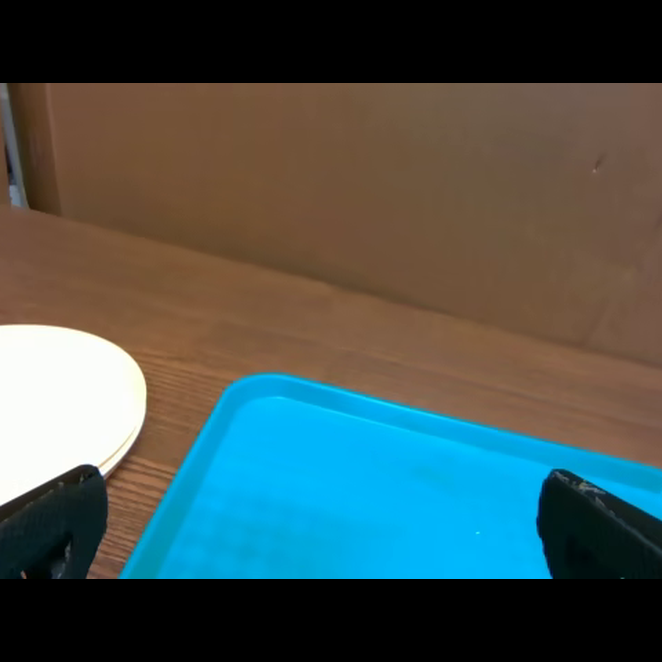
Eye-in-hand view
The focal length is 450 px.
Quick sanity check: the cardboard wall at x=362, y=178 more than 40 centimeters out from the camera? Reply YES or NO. YES
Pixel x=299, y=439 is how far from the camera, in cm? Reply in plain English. I'd estimate 35 centimeters.
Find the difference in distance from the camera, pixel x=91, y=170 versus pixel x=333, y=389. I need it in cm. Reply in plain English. Roughly 24 centimeters farther from the camera.
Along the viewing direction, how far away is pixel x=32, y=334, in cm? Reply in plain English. Its depth is about 35 centimeters.
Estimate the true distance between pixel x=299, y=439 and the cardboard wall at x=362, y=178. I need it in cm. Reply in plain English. Around 34 centimeters, point to point.
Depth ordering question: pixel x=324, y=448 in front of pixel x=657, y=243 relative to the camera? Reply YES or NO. YES
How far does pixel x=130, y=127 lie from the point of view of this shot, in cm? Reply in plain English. 58 centimeters, roughly.
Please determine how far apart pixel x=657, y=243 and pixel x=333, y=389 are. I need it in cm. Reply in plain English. Estimated: 44 centimeters.
